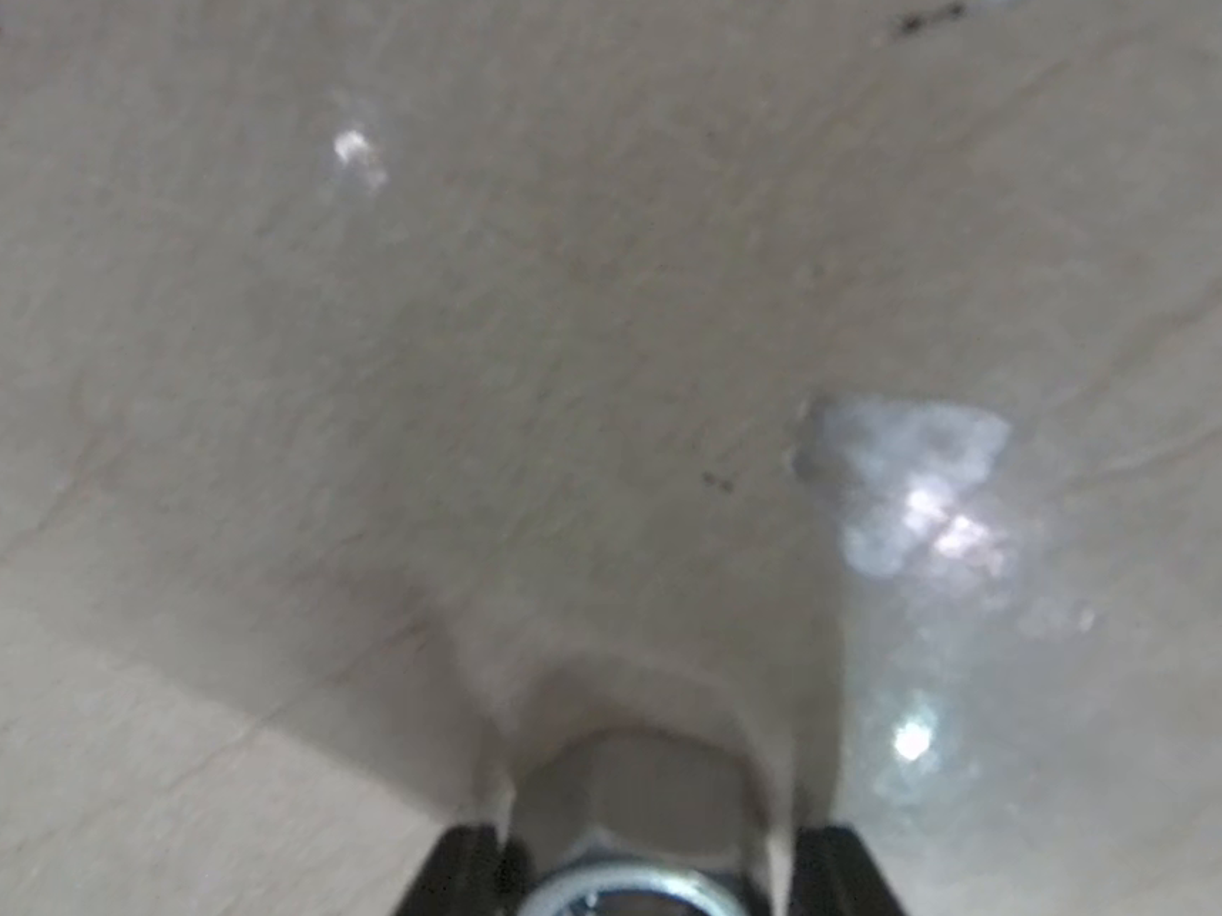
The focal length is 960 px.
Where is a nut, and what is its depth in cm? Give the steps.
Pixel: (637, 824)
Endpoints: (510, 875), (765, 875)
Size in pixels = 765 - 510 = 255 px
Real size ~ 2.2 cm
Depth = focal length * real size / size in pixels = 960 * 2.2 / 255 = 8.3 cm
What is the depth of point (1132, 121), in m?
0.062
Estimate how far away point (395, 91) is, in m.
0.063
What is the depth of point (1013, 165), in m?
0.063
